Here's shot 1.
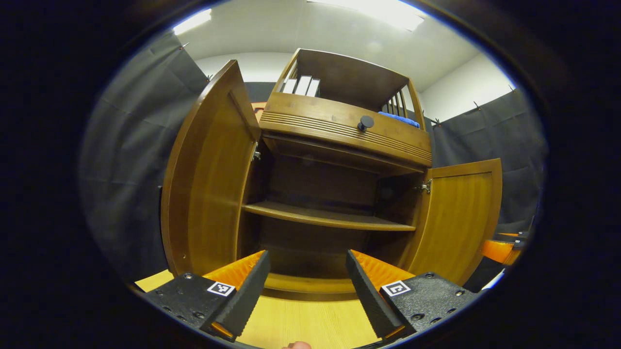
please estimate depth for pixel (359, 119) approximately 15.4 in
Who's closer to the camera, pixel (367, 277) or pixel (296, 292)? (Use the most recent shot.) pixel (367, 277)
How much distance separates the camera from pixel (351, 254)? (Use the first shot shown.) approximately 5.2 in
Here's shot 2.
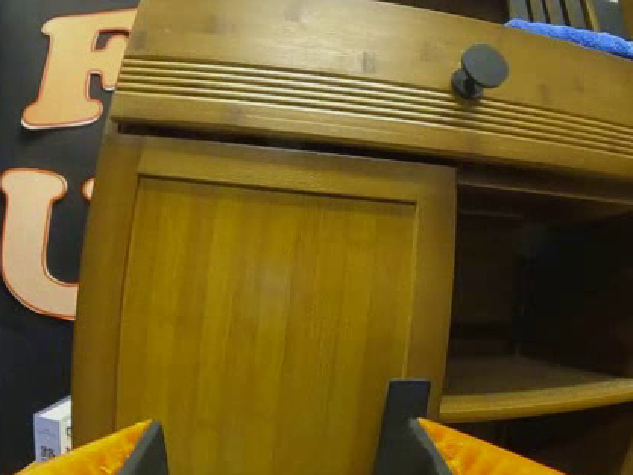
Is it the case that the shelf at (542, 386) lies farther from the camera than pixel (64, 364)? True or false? false
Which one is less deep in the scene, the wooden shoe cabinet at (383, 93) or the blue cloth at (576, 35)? the wooden shoe cabinet
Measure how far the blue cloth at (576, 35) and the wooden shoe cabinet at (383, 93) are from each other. approximately 10.2 in
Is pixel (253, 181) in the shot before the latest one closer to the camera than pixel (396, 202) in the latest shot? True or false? false
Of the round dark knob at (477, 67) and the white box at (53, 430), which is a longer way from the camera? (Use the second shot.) the white box
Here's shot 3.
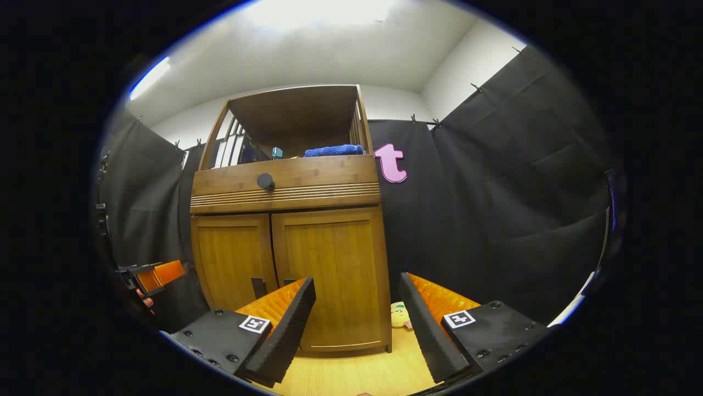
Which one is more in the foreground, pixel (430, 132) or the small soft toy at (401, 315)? the small soft toy at (401, 315)
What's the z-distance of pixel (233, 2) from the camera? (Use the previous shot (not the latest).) approximately 13.6 in
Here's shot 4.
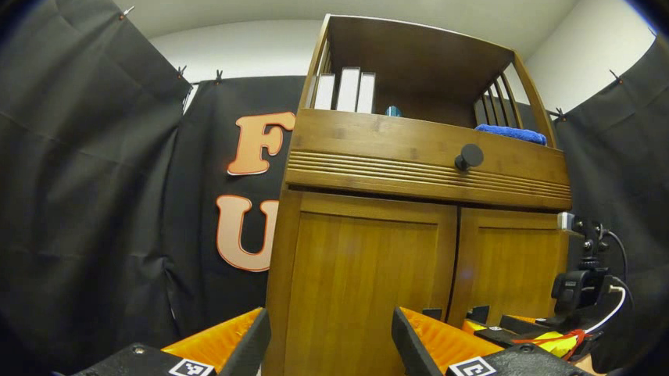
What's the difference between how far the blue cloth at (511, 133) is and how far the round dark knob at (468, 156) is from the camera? approximately 2.5 in
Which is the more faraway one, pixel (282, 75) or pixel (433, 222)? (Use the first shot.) pixel (282, 75)
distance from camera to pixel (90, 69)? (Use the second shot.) approximately 32.1 in
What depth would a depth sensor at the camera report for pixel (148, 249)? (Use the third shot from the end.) approximately 12.3 in
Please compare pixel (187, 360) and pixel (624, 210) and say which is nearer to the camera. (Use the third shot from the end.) pixel (187, 360)
